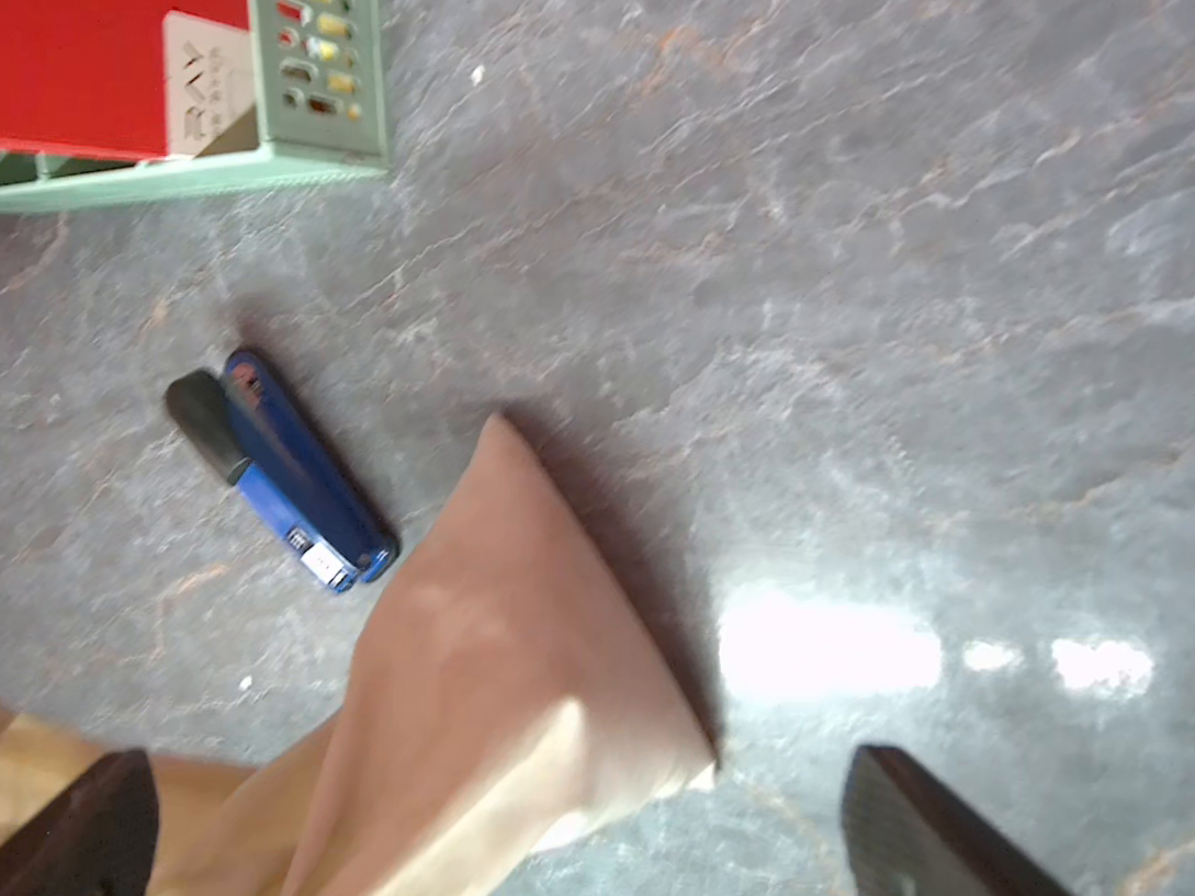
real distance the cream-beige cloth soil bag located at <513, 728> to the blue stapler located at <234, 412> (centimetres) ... 23.8
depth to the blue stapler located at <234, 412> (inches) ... 16.4
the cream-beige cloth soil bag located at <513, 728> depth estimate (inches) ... 10.3
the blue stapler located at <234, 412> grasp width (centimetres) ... 5.2
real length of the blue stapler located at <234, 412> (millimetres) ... 145
